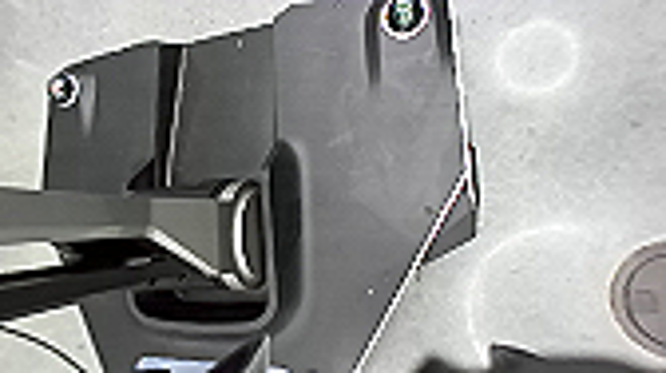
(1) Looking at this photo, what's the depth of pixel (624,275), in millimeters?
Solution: 579 millimeters
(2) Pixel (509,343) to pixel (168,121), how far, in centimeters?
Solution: 68.4 centimeters
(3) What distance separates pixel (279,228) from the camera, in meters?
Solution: 0.417 meters
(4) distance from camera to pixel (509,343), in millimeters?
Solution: 635 millimeters
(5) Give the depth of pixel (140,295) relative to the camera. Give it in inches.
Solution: 18.7 inches
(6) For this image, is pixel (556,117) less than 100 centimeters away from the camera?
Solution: yes
